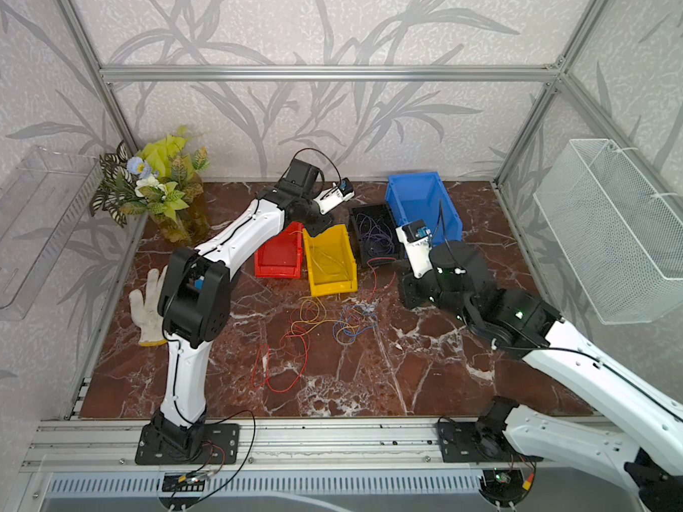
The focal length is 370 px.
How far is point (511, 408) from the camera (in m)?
0.655
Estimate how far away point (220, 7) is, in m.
0.863
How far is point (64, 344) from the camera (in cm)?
86.1
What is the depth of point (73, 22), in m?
0.844
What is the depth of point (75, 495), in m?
0.704
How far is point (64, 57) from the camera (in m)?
0.857
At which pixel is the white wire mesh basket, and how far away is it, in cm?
(631, 264), 63.2 cm
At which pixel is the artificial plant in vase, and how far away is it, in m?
(161, 180), 0.902 m
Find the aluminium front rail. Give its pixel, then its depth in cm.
(79, 443), 76.8 cm
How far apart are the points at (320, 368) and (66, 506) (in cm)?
54.3
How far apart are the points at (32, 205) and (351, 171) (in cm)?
86.4
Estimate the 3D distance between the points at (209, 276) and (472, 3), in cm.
85.0
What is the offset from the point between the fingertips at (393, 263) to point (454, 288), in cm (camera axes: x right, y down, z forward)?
4.0, 0.7, -20.1
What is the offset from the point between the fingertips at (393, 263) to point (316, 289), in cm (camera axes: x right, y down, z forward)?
-14.8, 9.6, 21.0
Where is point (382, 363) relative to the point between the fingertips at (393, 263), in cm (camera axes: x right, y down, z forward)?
0.4, 24.9, 12.9
